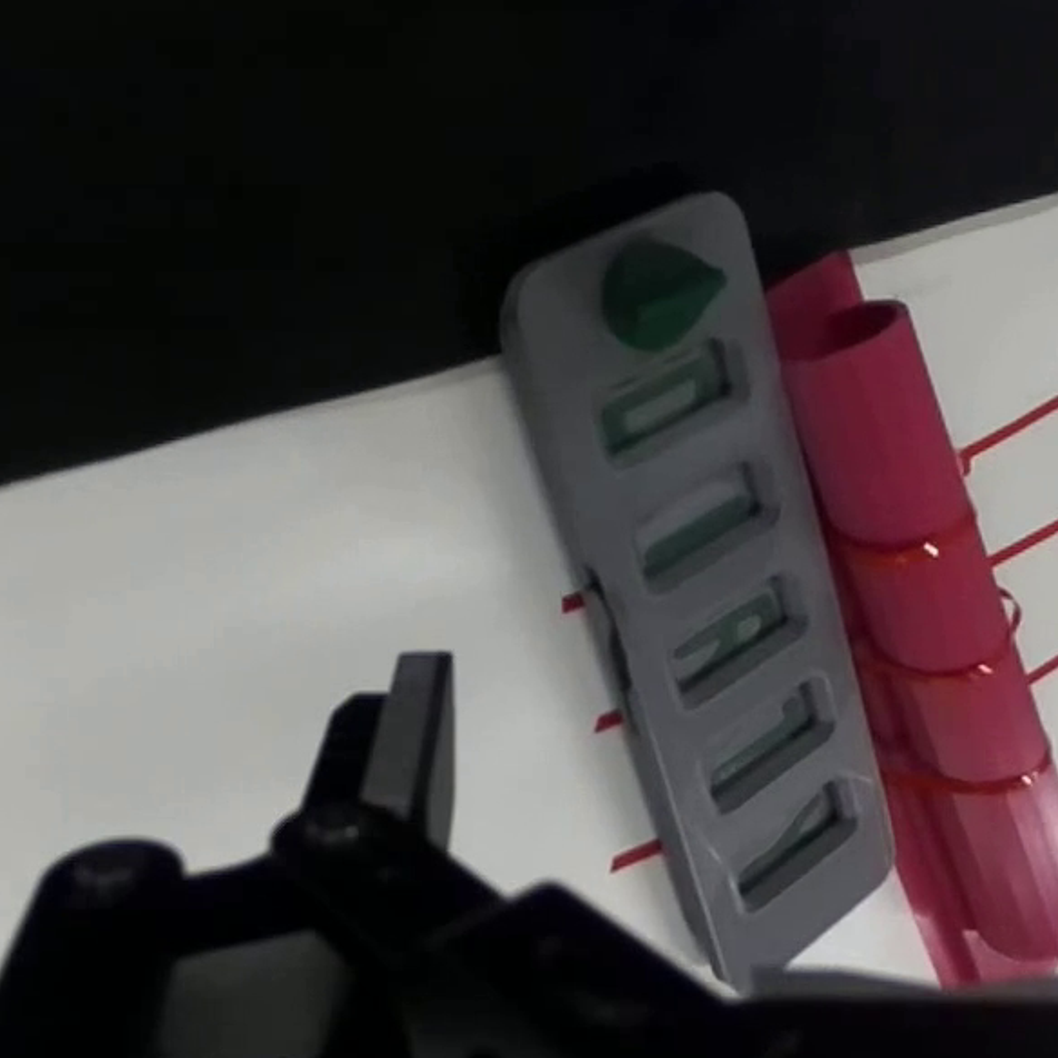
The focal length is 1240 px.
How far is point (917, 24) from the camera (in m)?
0.248
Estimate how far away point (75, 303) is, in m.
0.172
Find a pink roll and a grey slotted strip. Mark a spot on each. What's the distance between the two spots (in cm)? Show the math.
Pink roll: at (932, 622), depth ≈ 24.1 cm
Grey slotted strip: at (734, 582), depth ≈ 22.8 cm
Gap across the image ≈ 4.1 cm
Depth gap = 24.1 - 22.8 = 1.3 cm
Distance = √(gap across the image² + depth gap²) = √(4.1² + 1.3²) = 4.3 cm
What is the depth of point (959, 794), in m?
0.258
